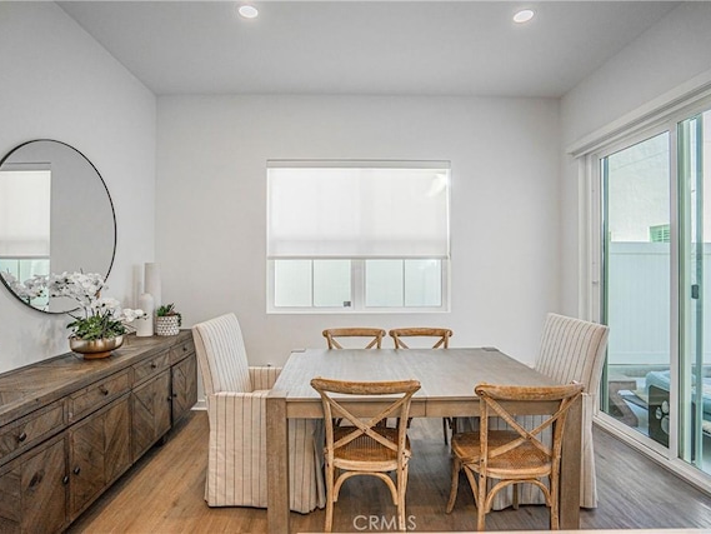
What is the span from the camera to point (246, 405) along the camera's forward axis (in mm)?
2313

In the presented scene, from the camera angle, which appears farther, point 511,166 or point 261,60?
point 511,166

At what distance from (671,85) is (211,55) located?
3.21 metres

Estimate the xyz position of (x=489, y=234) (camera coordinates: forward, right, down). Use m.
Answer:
(4.18, 1.29, -0.31)

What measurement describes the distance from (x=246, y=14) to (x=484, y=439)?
9.24ft

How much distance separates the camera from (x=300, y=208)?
161 inches

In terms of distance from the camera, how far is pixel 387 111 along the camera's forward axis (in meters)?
4.09

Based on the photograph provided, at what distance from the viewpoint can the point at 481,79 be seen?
3768 mm

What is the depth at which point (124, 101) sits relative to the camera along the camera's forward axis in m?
3.45

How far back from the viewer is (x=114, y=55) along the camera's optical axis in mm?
3256

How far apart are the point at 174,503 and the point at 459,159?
358 cm

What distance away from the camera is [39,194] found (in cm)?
244

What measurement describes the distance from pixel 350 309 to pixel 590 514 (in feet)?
7.98

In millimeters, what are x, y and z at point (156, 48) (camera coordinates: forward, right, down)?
(3138, -1483, -1631)

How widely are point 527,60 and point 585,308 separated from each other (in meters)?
2.17

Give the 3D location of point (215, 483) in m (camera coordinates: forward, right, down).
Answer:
(2.34, -0.77, 1.20)

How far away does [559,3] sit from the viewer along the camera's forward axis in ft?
8.86

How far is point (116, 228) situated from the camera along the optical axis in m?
3.34

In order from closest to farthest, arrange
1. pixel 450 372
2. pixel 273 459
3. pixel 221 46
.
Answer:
pixel 273 459
pixel 450 372
pixel 221 46

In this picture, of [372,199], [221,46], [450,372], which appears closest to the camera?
[450,372]

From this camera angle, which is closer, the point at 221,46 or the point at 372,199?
the point at 221,46

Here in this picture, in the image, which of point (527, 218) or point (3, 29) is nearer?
point (3, 29)

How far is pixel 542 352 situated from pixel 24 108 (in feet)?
11.5
